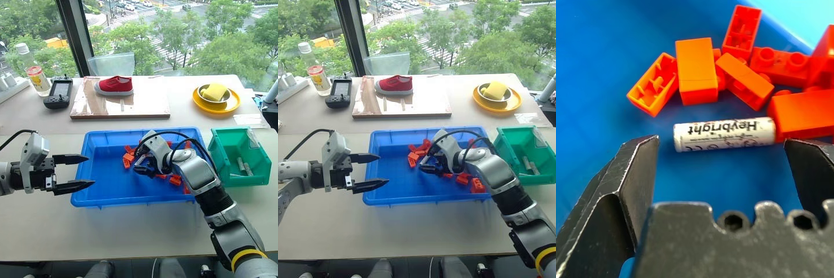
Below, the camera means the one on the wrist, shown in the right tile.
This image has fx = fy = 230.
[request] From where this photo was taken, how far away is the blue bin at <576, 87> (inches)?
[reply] 5.4 inches
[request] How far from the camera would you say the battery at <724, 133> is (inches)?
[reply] 4.3 inches
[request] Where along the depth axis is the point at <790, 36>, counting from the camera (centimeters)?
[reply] 14.4 centimeters
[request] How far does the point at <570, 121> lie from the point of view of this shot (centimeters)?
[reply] 13.0 centimeters
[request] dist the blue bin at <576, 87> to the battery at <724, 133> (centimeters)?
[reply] 9.4 centimeters
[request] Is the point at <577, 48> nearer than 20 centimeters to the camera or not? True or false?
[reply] true
